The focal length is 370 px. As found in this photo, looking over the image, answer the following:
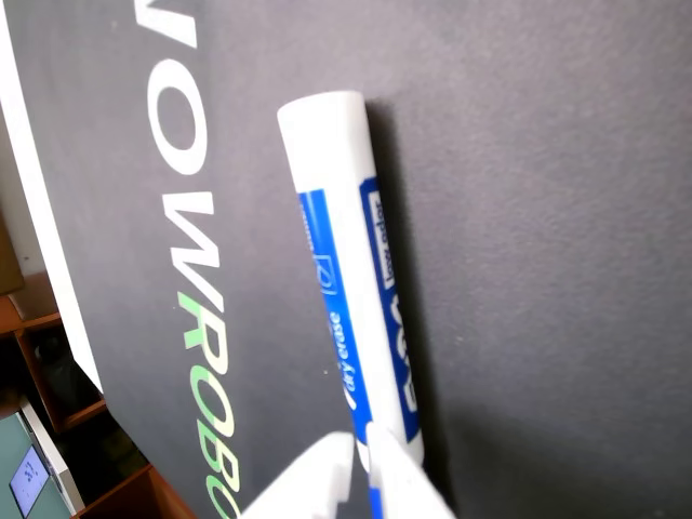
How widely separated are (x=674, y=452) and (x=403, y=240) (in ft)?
0.21

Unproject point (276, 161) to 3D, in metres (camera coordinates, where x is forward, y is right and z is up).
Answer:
(0.108, -0.020, 0.030)

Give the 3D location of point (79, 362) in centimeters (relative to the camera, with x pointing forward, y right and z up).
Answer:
(38.4, -27.0, -10.0)

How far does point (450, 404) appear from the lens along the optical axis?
9.4cm

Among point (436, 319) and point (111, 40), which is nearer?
point (436, 319)

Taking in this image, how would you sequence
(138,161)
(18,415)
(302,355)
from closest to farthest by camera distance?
(302,355) < (138,161) < (18,415)

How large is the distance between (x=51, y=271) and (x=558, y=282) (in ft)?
1.33

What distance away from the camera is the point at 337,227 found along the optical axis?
0.08 meters

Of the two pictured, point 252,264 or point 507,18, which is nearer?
point 507,18

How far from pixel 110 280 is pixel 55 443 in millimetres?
2104

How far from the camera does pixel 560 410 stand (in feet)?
0.25

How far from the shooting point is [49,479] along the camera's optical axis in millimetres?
1535

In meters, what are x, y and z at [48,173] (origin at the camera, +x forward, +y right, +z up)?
(0.258, -0.204, 0.063)

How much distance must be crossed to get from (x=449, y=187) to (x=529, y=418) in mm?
53

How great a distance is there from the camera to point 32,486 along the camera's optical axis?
4.982 feet

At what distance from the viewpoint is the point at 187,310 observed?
0.18 metres

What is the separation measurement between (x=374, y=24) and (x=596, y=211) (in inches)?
2.21

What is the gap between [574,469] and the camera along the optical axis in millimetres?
78

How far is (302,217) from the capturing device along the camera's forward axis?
0.357 ft

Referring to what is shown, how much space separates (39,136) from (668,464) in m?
0.34

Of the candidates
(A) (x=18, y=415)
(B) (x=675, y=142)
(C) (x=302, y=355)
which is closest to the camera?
(B) (x=675, y=142)

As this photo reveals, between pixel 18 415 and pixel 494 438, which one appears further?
pixel 18 415

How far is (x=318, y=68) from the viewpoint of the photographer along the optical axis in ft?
0.29
